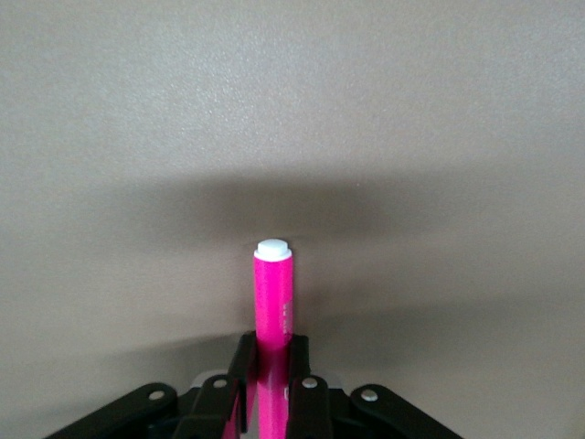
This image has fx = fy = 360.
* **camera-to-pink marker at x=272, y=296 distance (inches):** 5.4
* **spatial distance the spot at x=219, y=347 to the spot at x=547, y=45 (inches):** 7.1
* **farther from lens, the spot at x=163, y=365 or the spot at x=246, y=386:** spot at x=163, y=365
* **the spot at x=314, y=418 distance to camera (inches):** 3.7
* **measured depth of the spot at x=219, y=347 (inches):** 6.1
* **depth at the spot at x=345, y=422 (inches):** 4.2
